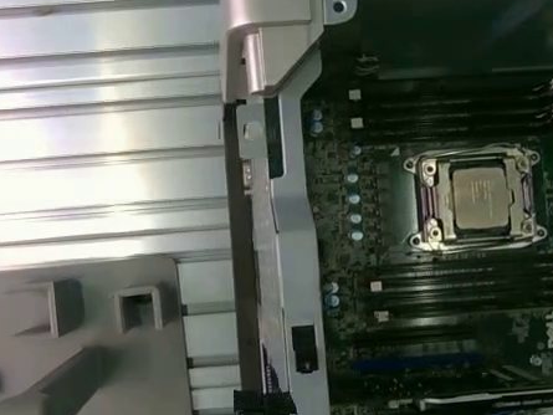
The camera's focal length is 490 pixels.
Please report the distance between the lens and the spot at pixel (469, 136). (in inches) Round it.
about 15 inches
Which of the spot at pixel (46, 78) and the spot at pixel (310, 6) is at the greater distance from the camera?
the spot at pixel (46, 78)
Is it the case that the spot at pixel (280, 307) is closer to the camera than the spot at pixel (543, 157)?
yes
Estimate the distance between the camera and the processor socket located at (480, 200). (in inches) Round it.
about 15 inches
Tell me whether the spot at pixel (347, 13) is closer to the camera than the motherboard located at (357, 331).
yes
